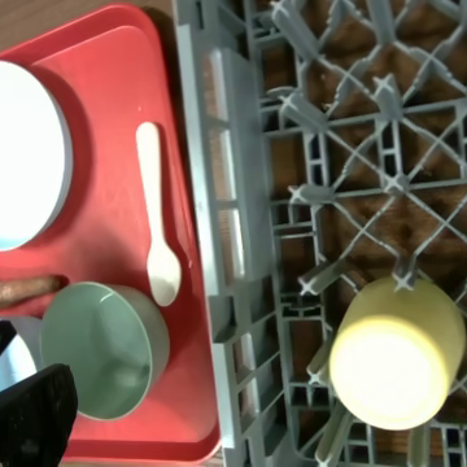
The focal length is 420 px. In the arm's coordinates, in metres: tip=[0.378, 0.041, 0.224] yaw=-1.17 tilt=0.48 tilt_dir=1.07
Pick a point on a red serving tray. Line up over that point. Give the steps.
Red serving tray: at (95, 60)
Where the gripper would land: (372, 263)
Gap right in the image ≈ -0.253 m
Gap up in the image ≈ 0.175 m
Image right, in the arm's axes = (cos(yaw), sin(yaw)) = (cos(-1.17), sin(-1.17)) = (0.390, -0.921)
Image up, in the arm's axes = (-sin(yaw), cos(yaw)) = (0.921, 0.390)
Move = gap right × image right + gap up × image up = -0.253 × (0.390, -0.921) + 0.175 × (0.921, 0.390) = (0.063, 0.301) m
New position = tip + move = (0.378, 0.041) + (0.063, 0.301) = (0.441, 0.342) m
Distance to move = √(0.063² + 0.301²) = 0.308 m
Lined up before moving (within 0.02 m)? 0.308 ≥ 0.02, so no
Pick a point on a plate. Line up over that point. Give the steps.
Plate: at (3, 157)
Where the gripper would land: (372, 263)
Gap right in the image ≈ -0.372 m
Gap up in the image ≈ 0.090 m
Image right, in the arm's axes = (cos(yaw), sin(yaw)) = (cos(-1.17), sin(-1.17)) = (0.390, -0.921)
Image up, in the arm's axes = (-sin(yaw), cos(yaw)) = (0.921, 0.390)
Move = gap right × image right + gap up × image up = -0.372 × (0.390, -0.921) + 0.090 × (0.921, 0.390) = (-0.062, 0.378) m
New position = tip + move = (0.378, 0.041) + (-0.062, 0.378) = (0.316, 0.419) m
Distance to move = √((-0.062)² + 0.378²) = 0.383 m
Lined up before moving (within 0.02 m)? 0.383 ≥ 0.02, so no
